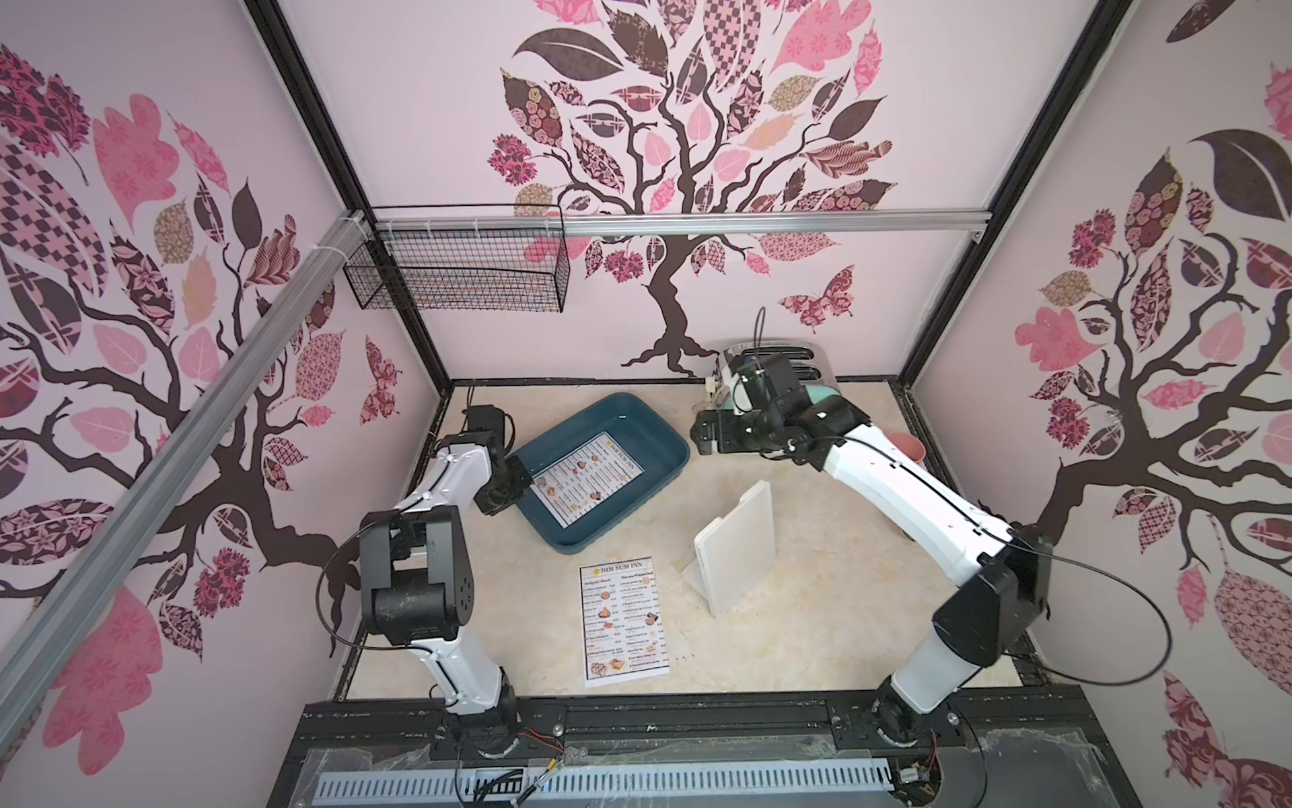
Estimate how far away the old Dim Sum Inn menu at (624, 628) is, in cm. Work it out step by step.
Physical span ≈ 17.9 cm
Edge pixels: (619, 574), (628, 682)
Span in the image = √((628 - 619)² + (682 - 574)²) = 108 px
Focal length ≈ 490 px
Distance = focal length × physical span / span in the image = 490 × 17.9 / 108 = 81.2 cm
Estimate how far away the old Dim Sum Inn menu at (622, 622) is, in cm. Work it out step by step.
Physical span ≈ 14.1 cm
Edge pixels: (582, 626), (661, 619)
Span in the image = √((661 - 582)² + (626 - 619)²) = 79 px
Distance = focal length × physical span / span in the image = 490 × 14.1 / 79 = 87.5 cm
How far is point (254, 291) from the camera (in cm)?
68.2
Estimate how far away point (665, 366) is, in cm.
124.4
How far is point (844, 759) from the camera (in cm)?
72.6
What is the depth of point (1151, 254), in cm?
66.5
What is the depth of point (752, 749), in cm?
74.0
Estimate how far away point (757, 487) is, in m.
0.80
